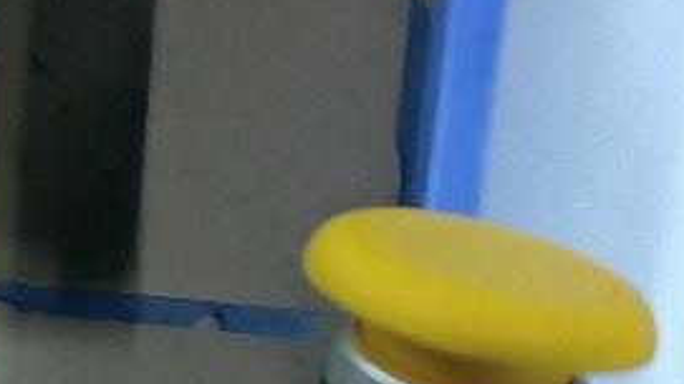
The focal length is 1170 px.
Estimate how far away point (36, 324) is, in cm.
39.4
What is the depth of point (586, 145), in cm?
36.3
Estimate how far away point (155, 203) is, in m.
0.388
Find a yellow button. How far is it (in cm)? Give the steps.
Pixel: (478, 312)
Edge pixels: (304, 256), (632, 366)
Span in the image = √((632 - 304)² + (366 - 256)²) = 346 px
Actual span ≈ 4.4 cm
Depth = focal length × actual span / span in the image = 1170 × 4.4 / 346 = 14.9 cm
